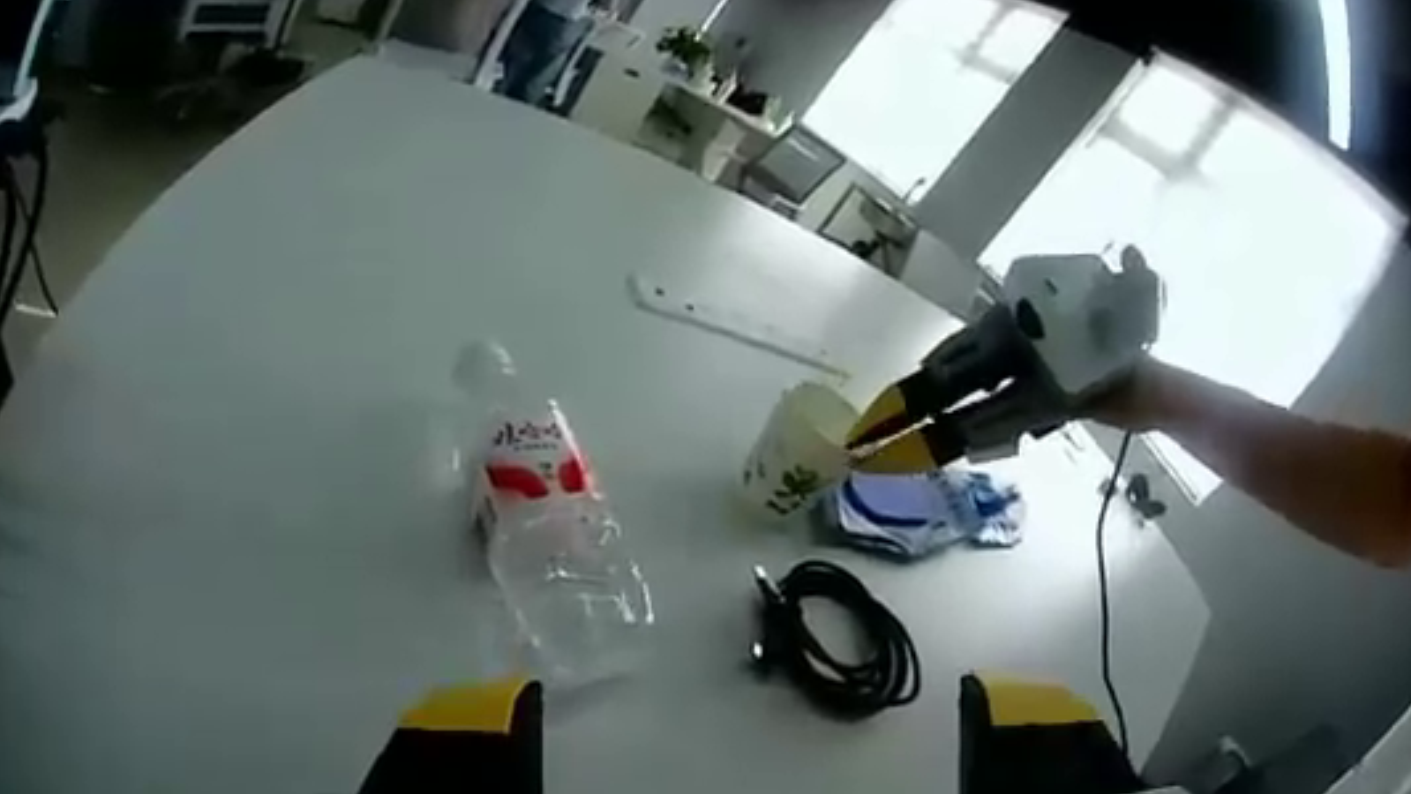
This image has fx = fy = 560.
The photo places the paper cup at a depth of 0.34m.
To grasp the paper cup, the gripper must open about 0.06m.
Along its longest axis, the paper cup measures 0.09m.
